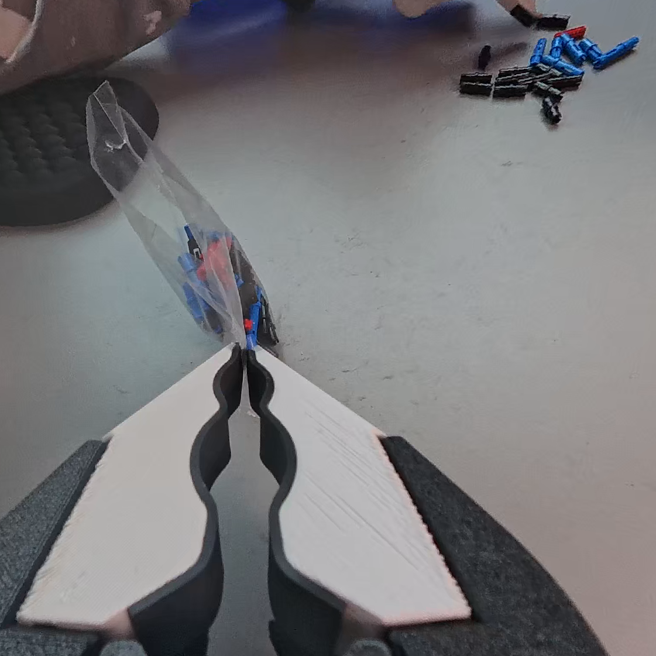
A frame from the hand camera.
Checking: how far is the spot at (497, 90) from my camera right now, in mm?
294 mm

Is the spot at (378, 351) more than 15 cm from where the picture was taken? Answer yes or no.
Yes

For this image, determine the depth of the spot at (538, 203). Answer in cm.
24.5 cm

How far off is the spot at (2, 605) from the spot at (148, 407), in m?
0.052 m

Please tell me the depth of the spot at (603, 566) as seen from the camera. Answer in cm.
15.0 cm

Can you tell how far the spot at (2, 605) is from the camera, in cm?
5.3 cm

